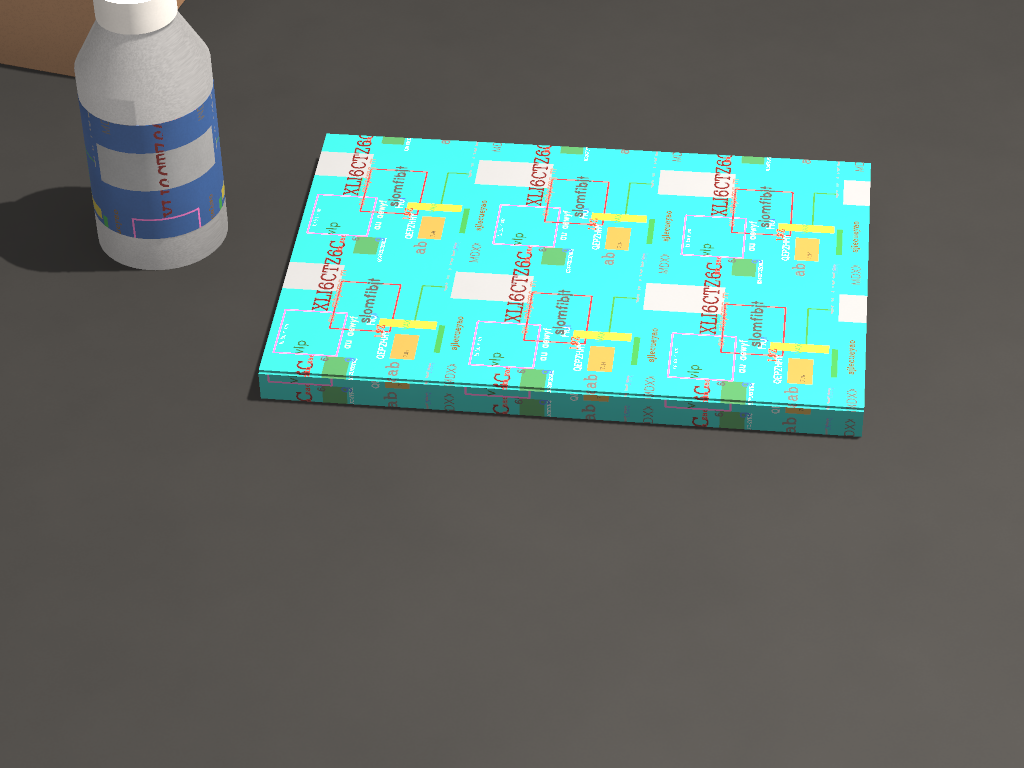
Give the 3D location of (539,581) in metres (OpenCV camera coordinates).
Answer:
(0.009, 0.066, 0.917)

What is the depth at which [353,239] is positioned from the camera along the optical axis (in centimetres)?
104.1

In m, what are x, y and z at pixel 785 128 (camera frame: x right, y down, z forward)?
(0.111, -0.104, 1.113)

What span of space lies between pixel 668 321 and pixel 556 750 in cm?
20.2

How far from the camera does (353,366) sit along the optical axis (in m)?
0.984

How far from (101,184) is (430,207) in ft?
0.412

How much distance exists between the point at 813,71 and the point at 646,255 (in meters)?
0.159

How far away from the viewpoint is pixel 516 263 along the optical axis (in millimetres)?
1028

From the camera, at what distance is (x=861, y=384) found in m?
0.972

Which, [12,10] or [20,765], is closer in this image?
[20,765]

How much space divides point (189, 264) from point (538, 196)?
0.137 meters

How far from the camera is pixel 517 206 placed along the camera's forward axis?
3.461 feet

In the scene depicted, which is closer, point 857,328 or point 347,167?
point 857,328

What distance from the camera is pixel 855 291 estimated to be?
39.84 inches

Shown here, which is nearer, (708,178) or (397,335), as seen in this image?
(397,335)

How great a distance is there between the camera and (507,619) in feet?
2.965

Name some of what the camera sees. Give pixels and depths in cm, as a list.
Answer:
- book (578,285): 101.7 cm

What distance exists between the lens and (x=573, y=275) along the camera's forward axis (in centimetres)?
102.2
